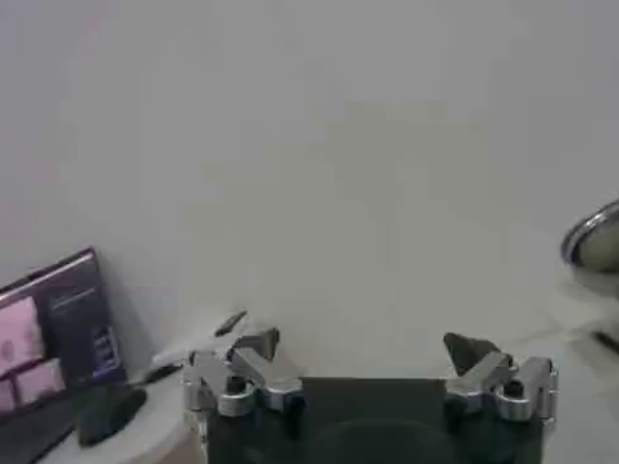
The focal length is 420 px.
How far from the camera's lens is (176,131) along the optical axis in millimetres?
796

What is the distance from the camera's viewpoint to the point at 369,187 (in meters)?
0.71

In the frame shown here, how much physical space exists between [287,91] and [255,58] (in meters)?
0.08

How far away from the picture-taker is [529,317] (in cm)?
66.8

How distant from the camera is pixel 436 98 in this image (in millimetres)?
661

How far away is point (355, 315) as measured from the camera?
2.459ft

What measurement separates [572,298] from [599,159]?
0.37 meters

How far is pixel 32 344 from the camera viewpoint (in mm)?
884

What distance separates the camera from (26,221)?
2.980ft

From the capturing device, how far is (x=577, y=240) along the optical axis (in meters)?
0.42

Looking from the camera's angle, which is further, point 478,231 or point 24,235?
point 24,235

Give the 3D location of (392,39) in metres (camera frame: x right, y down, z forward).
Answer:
(0.134, -0.307, 0.668)

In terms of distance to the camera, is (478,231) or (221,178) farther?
(221,178)

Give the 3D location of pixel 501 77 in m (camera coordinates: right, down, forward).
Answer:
(0.294, -0.236, 0.625)

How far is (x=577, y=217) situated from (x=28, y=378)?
1052 mm

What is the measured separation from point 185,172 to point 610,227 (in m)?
0.68

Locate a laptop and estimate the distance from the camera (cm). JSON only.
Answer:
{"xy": [32, 337], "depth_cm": 88.6}

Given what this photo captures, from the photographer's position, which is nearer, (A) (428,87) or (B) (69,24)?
(A) (428,87)
